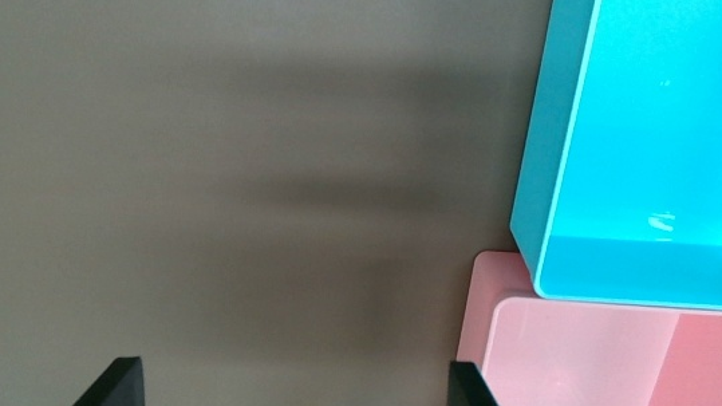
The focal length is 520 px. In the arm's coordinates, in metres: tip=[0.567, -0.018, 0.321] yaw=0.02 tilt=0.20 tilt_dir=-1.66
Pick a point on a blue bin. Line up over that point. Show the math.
Blue bin: at (636, 205)
Where the gripper would land: (327, 138)
Error right in the picture ≈ 0.292 m
Error up in the picture ≈ -0.067 m
Picture right, in the arm's axes = (cos(yaw), sin(yaw)) = (cos(0.02), sin(0.02)) = (1.000, 0.020)
Picture up, in the arm's axes = (-sin(yaw), cos(yaw)) = (-0.020, 1.000)
Move = error right · picture right + error up · picture up = 0.292 · (1.000, 0.020) + (-0.067) · (-0.020, 1.000) = (0.293, -0.061) m
New position = tip + move = (0.567, -0.018) + (0.293, -0.061) = (0.860, -0.079) m
Distance to move = √(0.293² + (-0.061)²) = 0.299 m
Lined up already (within 0.02 m)? 0.299 ≥ 0.02, so no
